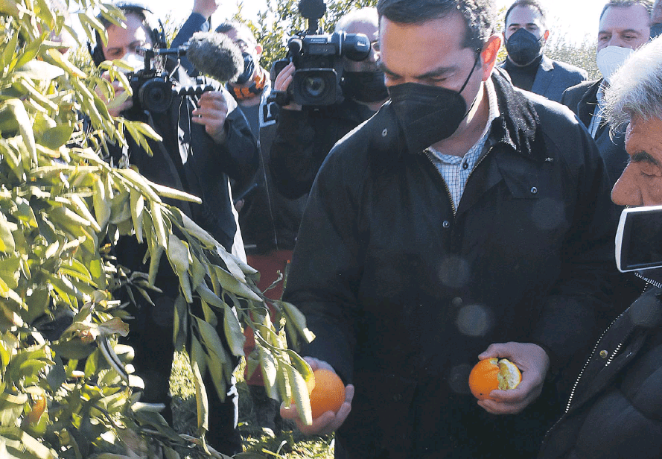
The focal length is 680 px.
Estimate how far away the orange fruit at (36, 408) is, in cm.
86.7
